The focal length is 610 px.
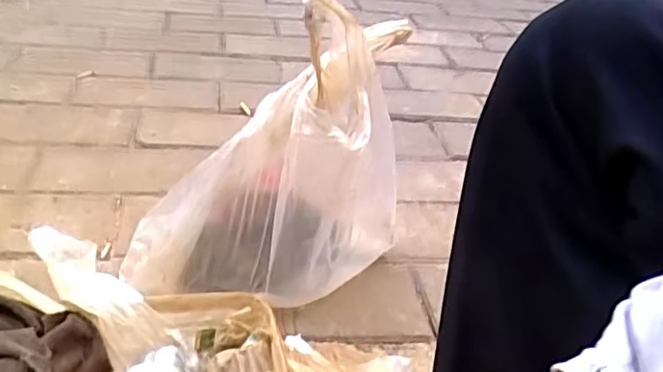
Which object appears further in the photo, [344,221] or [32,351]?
[344,221]

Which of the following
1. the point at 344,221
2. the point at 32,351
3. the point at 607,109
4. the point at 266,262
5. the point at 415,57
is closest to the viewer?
the point at 607,109

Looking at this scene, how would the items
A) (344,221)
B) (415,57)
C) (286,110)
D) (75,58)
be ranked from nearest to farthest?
(286,110)
(344,221)
(75,58)
(415,57)

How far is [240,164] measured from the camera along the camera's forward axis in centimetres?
66.3

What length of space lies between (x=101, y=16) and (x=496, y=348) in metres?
1.520

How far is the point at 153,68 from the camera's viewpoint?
1.340m

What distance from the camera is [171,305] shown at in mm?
624

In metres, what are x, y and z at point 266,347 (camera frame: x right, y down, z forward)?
(-0.065, 0.160, 0.608)

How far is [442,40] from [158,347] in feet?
4.422

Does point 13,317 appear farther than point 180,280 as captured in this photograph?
No

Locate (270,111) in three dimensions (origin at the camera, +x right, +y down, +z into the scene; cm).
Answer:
(-6.7, -8.2, 66.3)

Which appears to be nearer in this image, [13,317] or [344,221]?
[13,317]

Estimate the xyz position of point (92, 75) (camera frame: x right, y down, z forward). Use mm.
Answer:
(-517, -240, 1284)

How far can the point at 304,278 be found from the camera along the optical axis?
2.544ft

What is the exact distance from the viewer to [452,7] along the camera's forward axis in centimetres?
208.6

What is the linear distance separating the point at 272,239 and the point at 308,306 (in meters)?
0.116

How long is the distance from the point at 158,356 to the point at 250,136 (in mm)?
247

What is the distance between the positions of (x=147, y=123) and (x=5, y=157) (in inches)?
9.54

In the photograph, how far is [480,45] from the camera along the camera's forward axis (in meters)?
1.773

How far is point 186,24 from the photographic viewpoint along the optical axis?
1654 mm

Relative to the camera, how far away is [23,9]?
5.076 ft

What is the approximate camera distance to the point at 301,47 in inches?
62.21

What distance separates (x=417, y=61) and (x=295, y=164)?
3.138 feet
